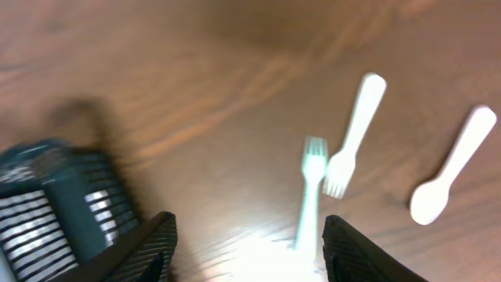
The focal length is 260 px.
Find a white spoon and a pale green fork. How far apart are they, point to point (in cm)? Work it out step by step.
White spoon: pixel (455, 164), depth ≈ 30.6 cm
Pale green fork: pixel (308, 195), depth ≈ 32.6 cm
Gap across the image ≈ 18.0 cm
Depth gap = 32.6 - 30.6 = 2.0 cm
Straight-line distance = sqrt(gap across the image^2 + depth gap^2) = sqrt(18.0^2 + 2.0^2) = 18.1 cm
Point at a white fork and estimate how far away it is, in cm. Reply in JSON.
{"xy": [356, 134], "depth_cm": 31.9}
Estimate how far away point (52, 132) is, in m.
0.364
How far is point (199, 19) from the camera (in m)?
0.342
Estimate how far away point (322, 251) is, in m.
0.323
